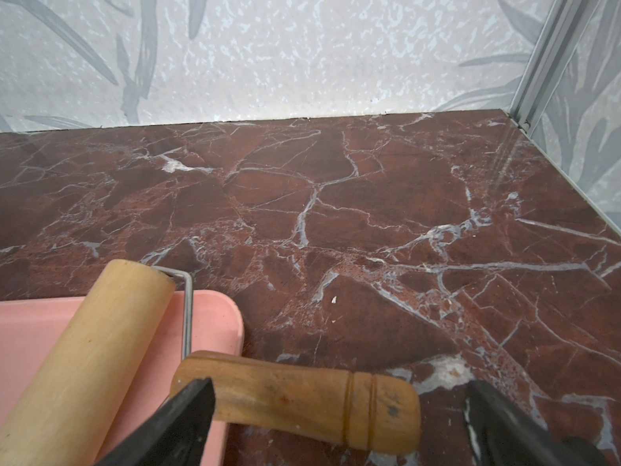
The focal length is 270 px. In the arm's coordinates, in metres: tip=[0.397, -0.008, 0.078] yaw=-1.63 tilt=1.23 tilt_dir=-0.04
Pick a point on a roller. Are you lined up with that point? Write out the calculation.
Roller: pixel (49, 439)
Spot straight below the gripper: (341, 412)
Error right in the picture ≈ -0.130 m
Error up in the picture ≈ -0.009 m
Picture right, in the arm's axes = (cos(yaw), sin(yaw)) = (cos(-1.63), sin(-1.63)) = (-0.059, -0.998)
Picture up, in the arm's axes = (-sin(yaw), cos(yaw)) = (0.998, -0.059)
Move = error right × picture right + error up × picture up = -0.130 × (-0.059, -0.998) + (-0.009) × (0.998, -0.059) = (-0.001, 0.130) m
Goal = tip + move = (0.397, -0.008) + (-0.001, 0.130) = (0.396, 0.122) m
Distance to move = √((-0.001)² + 0.130²) = 0.130 m
Lined up (within 0.02 m)? 0.130 ≥ 0.02, so no
